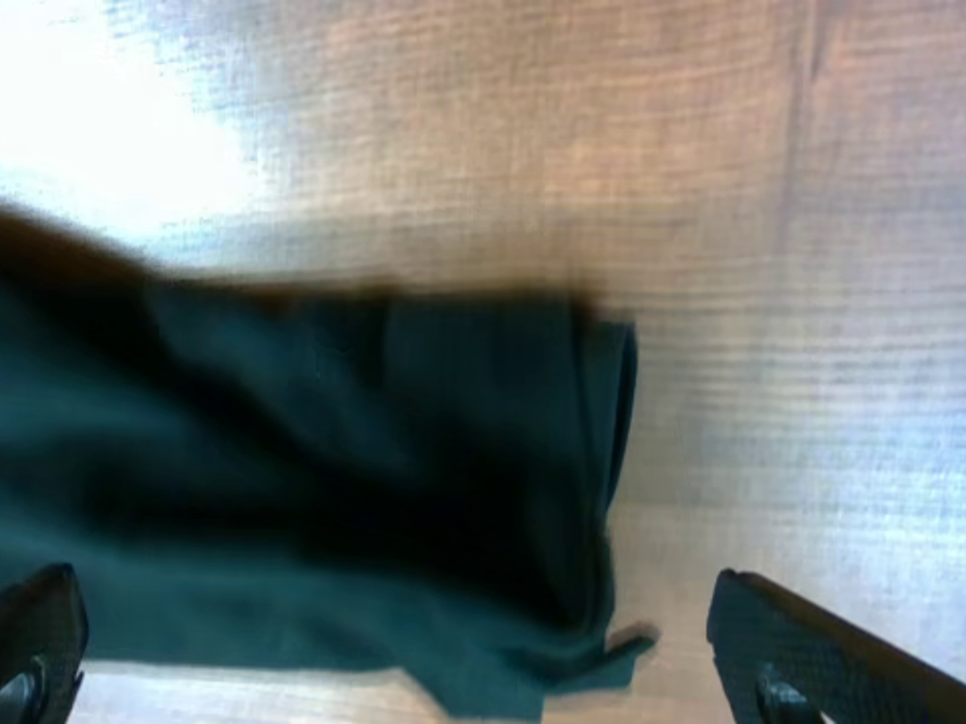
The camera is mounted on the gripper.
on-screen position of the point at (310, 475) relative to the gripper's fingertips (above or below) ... above
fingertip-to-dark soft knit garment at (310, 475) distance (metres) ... 0.085
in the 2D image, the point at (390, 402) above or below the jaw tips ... above
